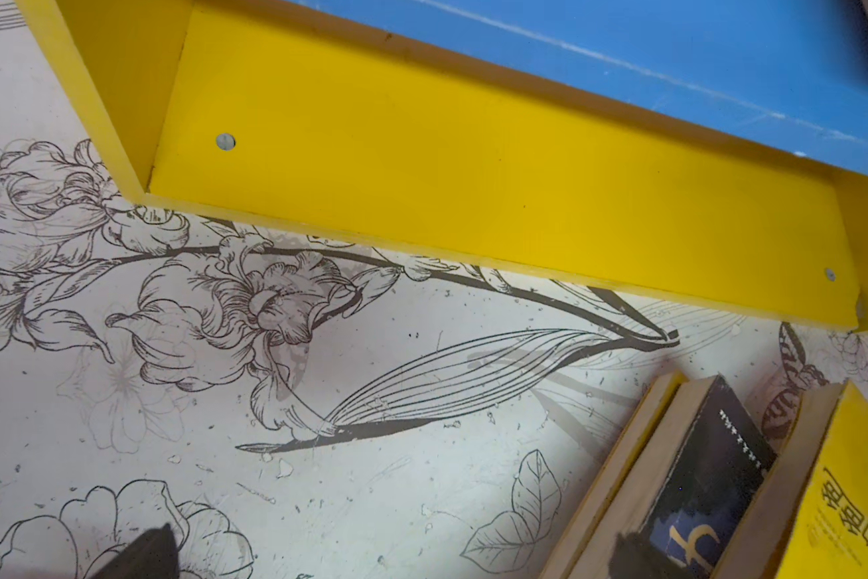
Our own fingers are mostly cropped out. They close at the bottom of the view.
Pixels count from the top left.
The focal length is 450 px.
How far must the end effector move forward until its tips are level with the dark-blue book at (702, 466)? -> 10.1 cm
Sideways distance, fingertips to the dark-blue book at (702, 466)? -> 15.6 cm right
